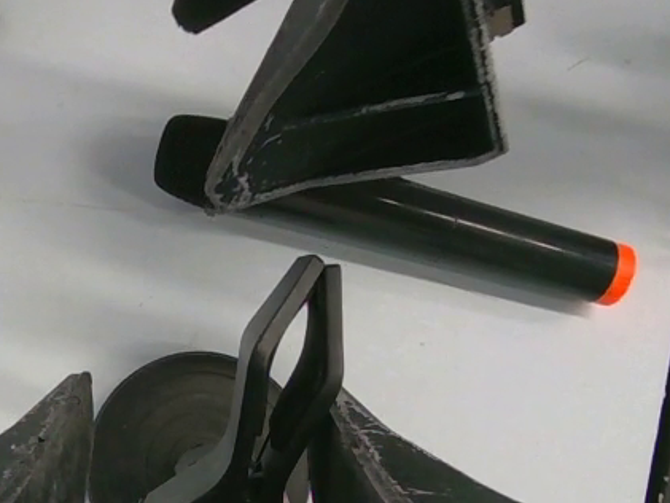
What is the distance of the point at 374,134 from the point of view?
0.187 meters

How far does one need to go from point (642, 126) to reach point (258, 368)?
36.4 centimetres

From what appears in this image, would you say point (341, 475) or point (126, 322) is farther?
point (126, 322)

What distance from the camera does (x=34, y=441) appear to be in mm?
95

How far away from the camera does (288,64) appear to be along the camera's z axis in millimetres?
167

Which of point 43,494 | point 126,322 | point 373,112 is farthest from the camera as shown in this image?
point 126,322

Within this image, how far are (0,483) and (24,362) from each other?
0.911 ft

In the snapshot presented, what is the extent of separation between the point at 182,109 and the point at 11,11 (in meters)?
0.116

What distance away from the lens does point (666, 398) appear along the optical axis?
1.264 feet

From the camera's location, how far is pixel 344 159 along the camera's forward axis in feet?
0.632

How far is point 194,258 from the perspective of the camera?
1.177 ft

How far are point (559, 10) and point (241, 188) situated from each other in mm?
308

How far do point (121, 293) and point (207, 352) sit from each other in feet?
0.185

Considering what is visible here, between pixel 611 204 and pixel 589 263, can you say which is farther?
pixel 611 204

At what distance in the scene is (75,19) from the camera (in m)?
0.382

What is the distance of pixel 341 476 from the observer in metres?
0.109

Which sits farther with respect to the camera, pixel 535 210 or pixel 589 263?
pixel 535 210

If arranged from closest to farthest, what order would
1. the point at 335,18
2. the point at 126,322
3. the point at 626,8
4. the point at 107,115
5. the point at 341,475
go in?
1. the point at 341,475
2. the point at 335,18
3. the point at 126,322
4. the point at 107,115
5. the point at 626,8

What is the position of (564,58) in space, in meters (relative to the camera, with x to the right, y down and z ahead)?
(0.127, -0.109, 0.426)

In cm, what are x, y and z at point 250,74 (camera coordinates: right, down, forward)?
(-4.9, -9.9, 39.1)

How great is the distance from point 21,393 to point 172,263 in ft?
0.340

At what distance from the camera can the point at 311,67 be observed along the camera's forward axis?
16.6 centimetres

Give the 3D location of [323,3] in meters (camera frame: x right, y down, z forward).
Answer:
(-0.003, -0.054, 0.155)
